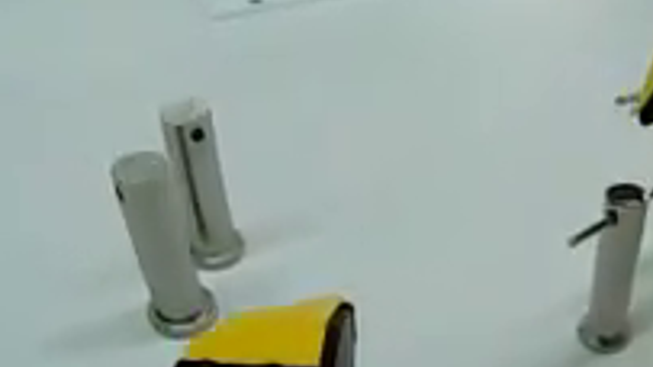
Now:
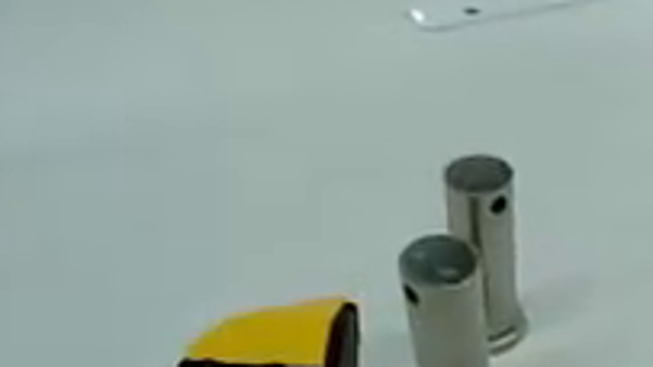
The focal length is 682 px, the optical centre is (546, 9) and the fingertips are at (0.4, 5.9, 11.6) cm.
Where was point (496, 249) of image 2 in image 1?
[203, 177]
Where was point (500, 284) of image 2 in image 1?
[213, 214]
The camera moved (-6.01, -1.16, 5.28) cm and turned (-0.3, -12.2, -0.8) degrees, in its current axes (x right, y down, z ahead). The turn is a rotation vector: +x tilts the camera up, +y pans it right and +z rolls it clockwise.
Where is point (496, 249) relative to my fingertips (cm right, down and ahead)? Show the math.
Match in image 1: (203, 177)
Lens distortion: too large to triangulate
Estimated depth ≈ 18.7 cm
Right of the camera ≈ -1.4 cm
Down from the camera ≈ 6.9 cm
Offset = (right, down, depth) − fingertips = (-1.4, 6.9, 18.7) − (0.4, 5.9, 11.6) = (-1.8, 1.0, 7.1) cm
Between the fingers? no
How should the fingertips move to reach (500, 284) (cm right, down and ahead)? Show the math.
Match in image 1: (213, 214)
Lens distortion: too large to triangulate
Estimated depth ≈ 19.4 cm
Right of the camera ≈ -1.4 cm
Down from the camera ≈ 8.3 cm
Offset = (right, down, depth) − fingertips = (-1.4, 8.3, 19.4) − (0.4, 5.9, 11.6) = (-1.8, 2.4, 7.8) cm
Between the fingers? no
